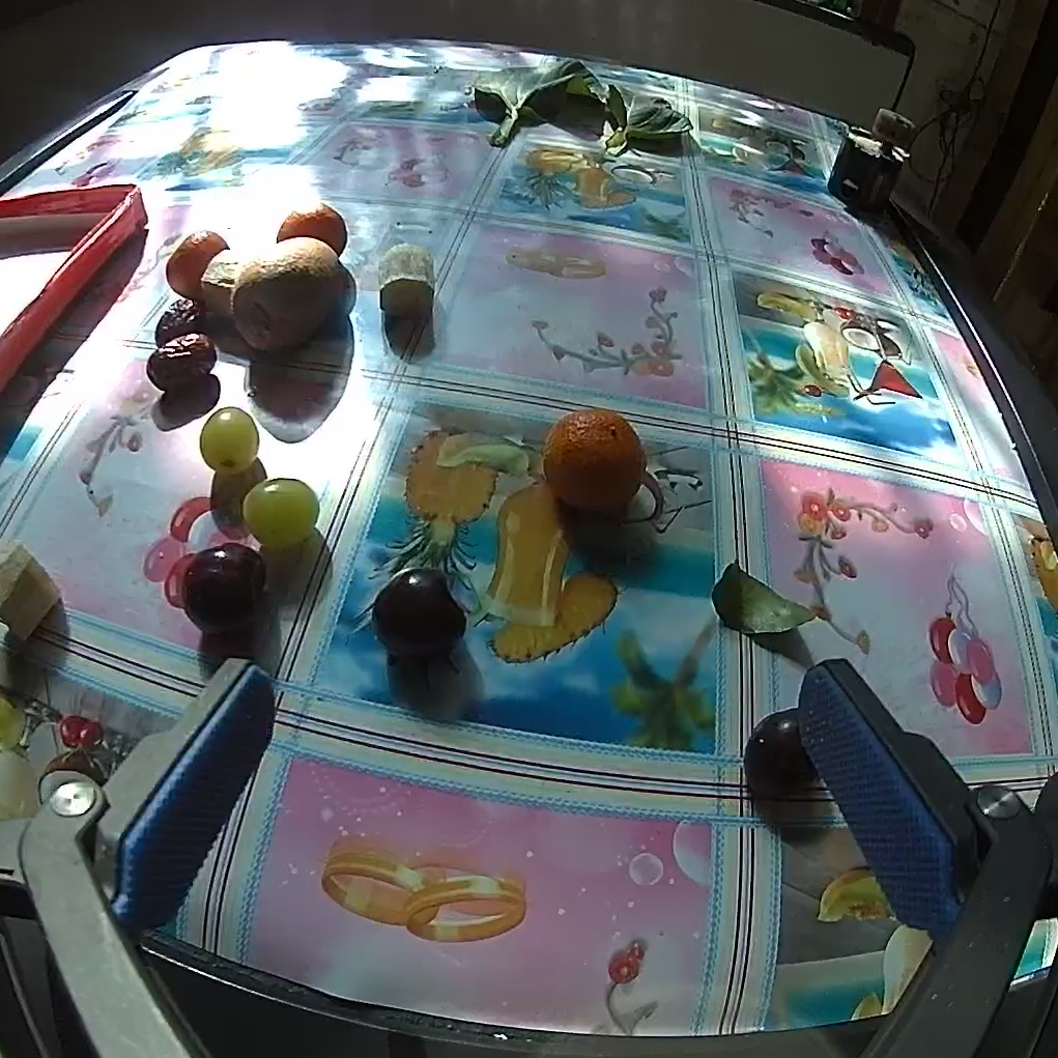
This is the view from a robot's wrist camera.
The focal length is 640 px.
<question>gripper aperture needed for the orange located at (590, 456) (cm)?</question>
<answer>3.5 cm</answer>
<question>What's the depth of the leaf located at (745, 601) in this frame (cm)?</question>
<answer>21.4 cm</answer>
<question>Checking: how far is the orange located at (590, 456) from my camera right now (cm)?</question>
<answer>21.4 cm</answer>
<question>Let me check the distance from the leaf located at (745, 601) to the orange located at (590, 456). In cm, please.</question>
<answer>7.5 cm</answer>
